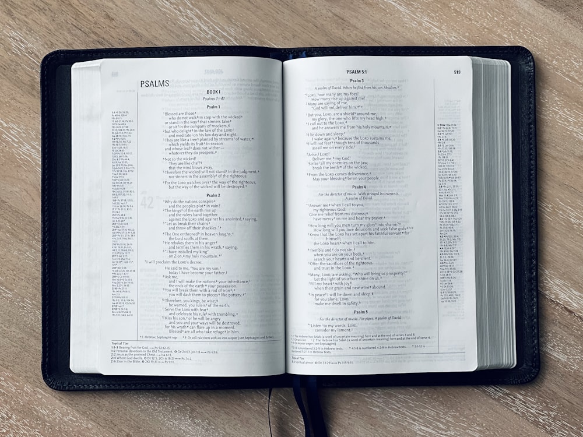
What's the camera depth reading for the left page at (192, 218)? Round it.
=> 43 cm
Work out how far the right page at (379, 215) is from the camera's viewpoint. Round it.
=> 43 cm
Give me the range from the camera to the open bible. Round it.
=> 44 cm
